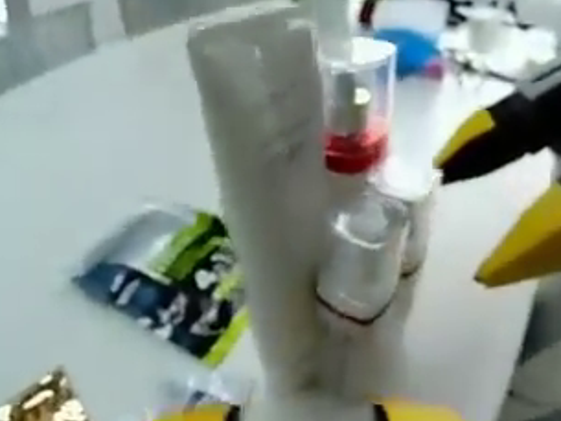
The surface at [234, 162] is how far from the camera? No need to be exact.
The depth is 11 cm.
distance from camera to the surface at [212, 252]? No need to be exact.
Close to 29 cm.
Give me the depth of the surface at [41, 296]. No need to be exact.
Maybe 27 cm.
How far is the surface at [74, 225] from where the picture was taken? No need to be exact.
Somewhere near 34 cm.
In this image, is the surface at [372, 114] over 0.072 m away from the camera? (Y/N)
Y
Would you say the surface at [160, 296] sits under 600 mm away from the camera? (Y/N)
Y
